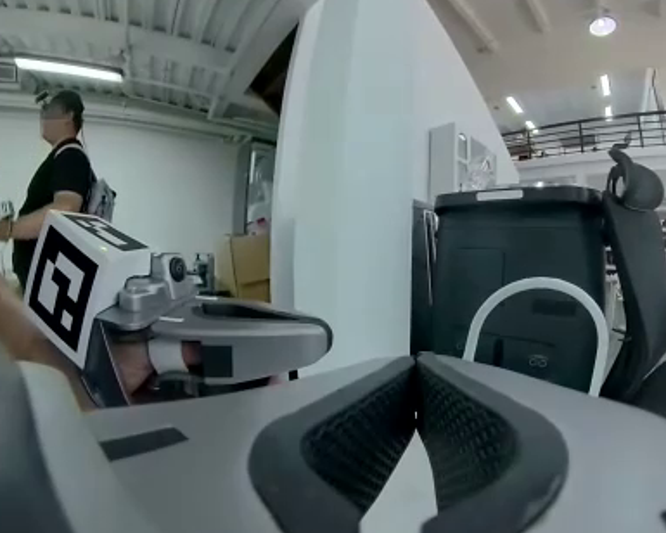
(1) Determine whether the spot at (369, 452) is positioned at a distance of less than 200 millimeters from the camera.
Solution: yep
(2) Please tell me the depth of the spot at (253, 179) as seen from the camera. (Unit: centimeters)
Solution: 214.0 centimeters
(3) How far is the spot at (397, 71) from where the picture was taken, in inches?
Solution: 22.1 inches
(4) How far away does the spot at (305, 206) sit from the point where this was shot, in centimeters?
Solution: 67.3 centimeters
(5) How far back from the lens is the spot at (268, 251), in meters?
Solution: 1.540 meters
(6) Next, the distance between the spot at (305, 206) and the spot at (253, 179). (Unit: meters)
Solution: 1.677 meters
